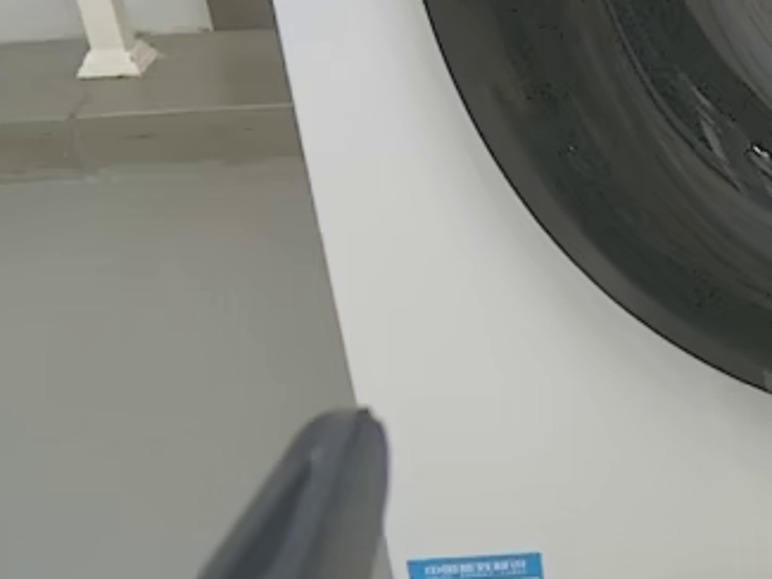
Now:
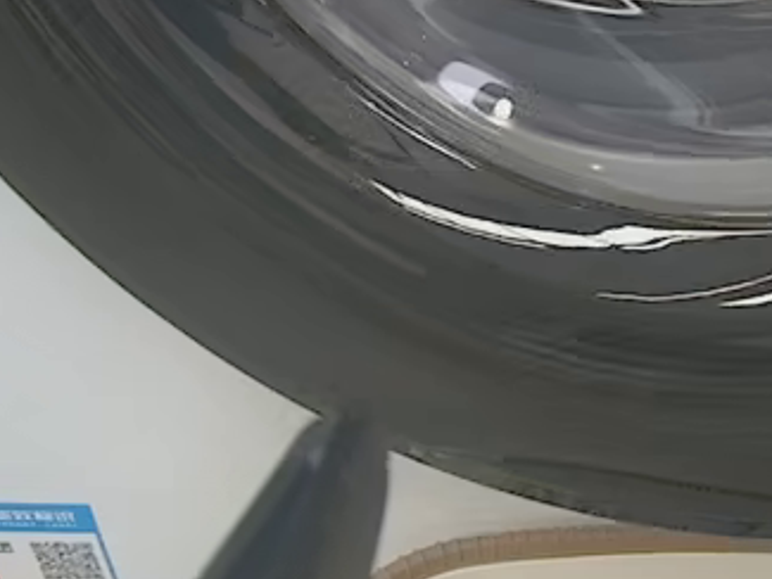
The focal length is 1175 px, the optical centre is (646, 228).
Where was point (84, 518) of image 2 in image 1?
[533, 564]
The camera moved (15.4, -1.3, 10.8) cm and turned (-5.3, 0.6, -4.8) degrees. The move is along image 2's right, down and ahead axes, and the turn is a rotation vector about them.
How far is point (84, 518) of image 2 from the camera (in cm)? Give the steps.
Same point in image 1: (533, 564)
Lens distortion: small
Without the rotation = (533, 564) rotated by (5.3, -0.6, 4.8) degrees = (500, 439)
Shift in x = 500 - 84 = 416 px
Pixels from centre = 500 - 646 = -146 px
Depth = (focal length * move right - pixels from centre * move ahead) / shift = (1175 * 15.4 - (-146) * 10.8) / 416 = (18095 - (-1576.8)) / 416 = 19671.8 / 416 = 47.3 cm
